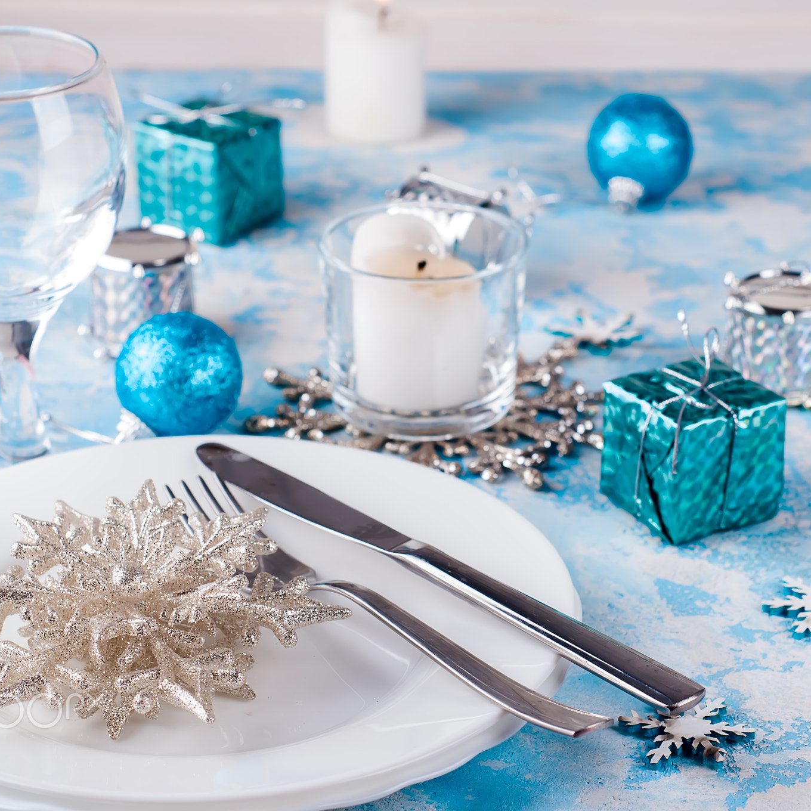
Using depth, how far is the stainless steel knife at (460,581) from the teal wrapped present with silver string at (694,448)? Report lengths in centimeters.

about 10.8 centimeters

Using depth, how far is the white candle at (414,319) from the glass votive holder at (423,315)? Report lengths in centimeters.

about 0.4 centimeters

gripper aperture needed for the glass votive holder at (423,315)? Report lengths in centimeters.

about 7.4 centimeters

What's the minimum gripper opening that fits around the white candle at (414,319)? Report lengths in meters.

about 0.050 meters

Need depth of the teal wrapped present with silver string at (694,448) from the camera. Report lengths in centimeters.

about 62.0 centimeters

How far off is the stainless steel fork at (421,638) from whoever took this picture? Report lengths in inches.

about 21.2 inches

